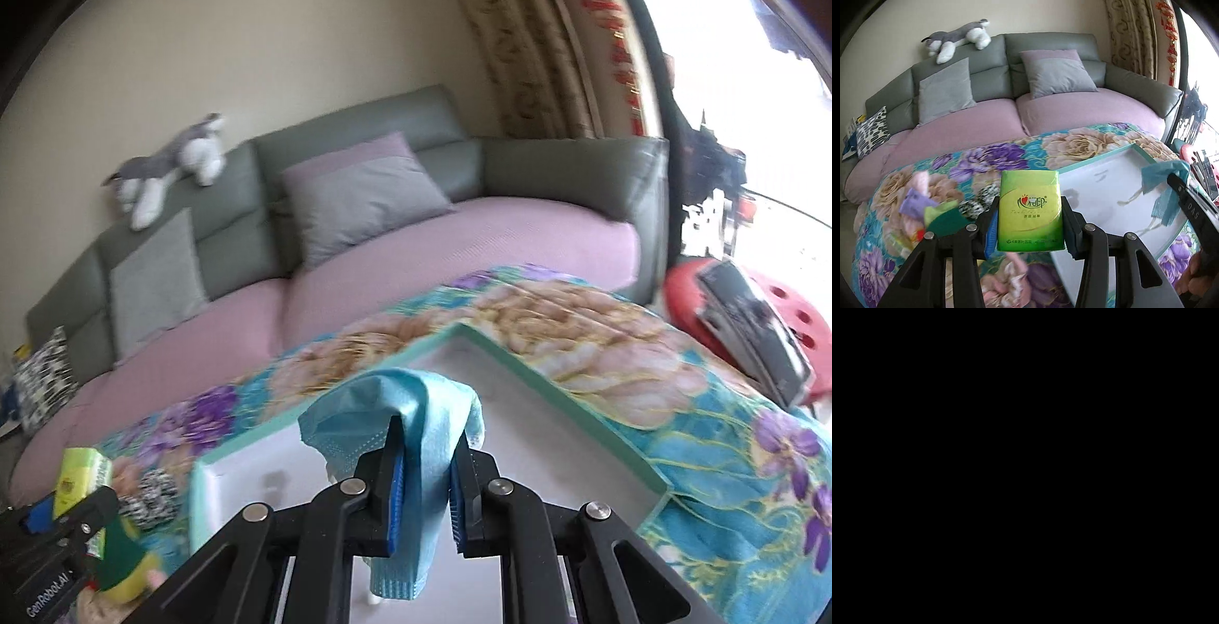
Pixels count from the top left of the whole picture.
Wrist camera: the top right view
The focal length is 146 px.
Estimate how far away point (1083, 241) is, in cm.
6.9
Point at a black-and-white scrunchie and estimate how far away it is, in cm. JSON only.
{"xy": [979, 201], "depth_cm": 22.8}
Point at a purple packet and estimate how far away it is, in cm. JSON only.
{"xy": [913, 205], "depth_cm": 20.7}
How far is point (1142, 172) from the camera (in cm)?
15.3
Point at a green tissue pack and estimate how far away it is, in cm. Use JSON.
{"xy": [1030, 209], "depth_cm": 9.8}
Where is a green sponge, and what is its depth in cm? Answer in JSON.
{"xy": [946, 223], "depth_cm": 18.6}
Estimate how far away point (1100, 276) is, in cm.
4.1
